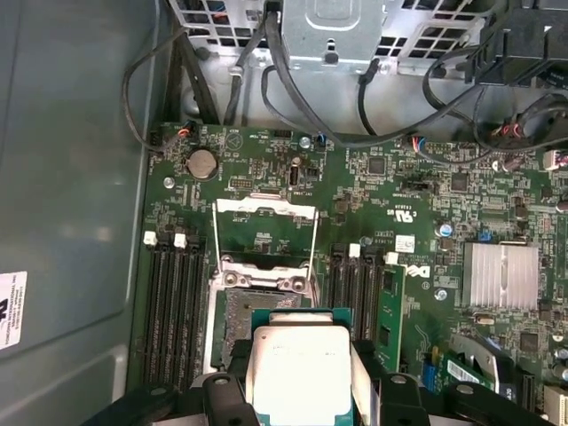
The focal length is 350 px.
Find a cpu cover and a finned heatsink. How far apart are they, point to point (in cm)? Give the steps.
Cpu cover: pixel (267, 209), depth ≈ 24.6 cm
Finned heatsink: pixel (501, 276), depth ≈ 23.1 cm
Offset across the image ≈ 16.2 cm
Depth offset = 24.6 − 23.1 = 1.5 cm
Distance = √(offset across the image² + depth offset²) = √(16.2² + 1.5²) = 16.3 cm
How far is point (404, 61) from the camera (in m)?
0.263
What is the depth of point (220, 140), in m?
0.252
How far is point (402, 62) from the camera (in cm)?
26.4
